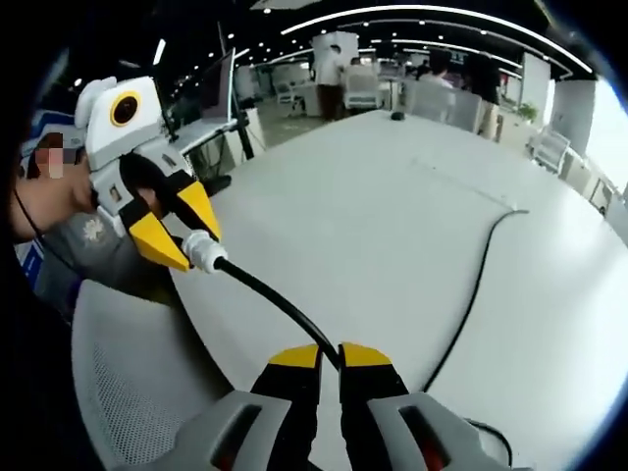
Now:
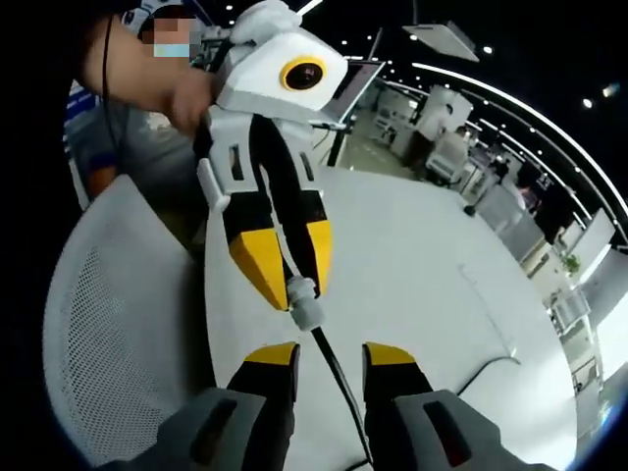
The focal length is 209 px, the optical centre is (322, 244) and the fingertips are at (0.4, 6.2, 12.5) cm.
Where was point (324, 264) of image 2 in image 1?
[207, 214]
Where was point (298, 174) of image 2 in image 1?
[162, 169]
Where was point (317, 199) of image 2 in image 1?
[183, 175]
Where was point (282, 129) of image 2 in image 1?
[141, 151]
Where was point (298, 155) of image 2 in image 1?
[160, 158]
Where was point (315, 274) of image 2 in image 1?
[204, 225]
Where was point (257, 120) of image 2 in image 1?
[123, 159]
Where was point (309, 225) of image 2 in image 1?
[180, 193]
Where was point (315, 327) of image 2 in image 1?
[214, 259]
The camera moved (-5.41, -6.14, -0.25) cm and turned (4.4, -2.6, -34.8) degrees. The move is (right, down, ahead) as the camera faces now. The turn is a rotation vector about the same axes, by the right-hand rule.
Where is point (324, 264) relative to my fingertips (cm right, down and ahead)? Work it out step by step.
Match in image 1: (207, 214)
Lens distortion: too large to triangulate
Depth ~ 13.5 cm
Right of the camera = (x - centre x) * depth / focal length = (324 - 322) * 13.5 / 209 = 0.1 cm
Down from the camera = (y - centre y) * depth / focal length = (264 - 244) * 13.5 / 209 = 1.3 cm
Offset = (right, down, depth) - fingertips = (0.1, 1.3, 13.5) - (0.4, 6.2, 12.5) = (-0.3, -4.9, 1.0) cm
Between the fingers? no
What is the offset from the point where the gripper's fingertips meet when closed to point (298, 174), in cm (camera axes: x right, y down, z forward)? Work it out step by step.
Match in image 1: (162, 169)
Lens distortion: too large to triangulate
Depth ~ 13.7 cm
Right of the camera ~ -1.7 cm
Down from the camera ~ -4.8 cm
Offset = (right, down, depth) - fingertips = (-1.7, -4.8, 13.7) - (0.4, 6.2, 12.5) = (-2.1, -11.0, 1.2) cm
Between the fingers? no
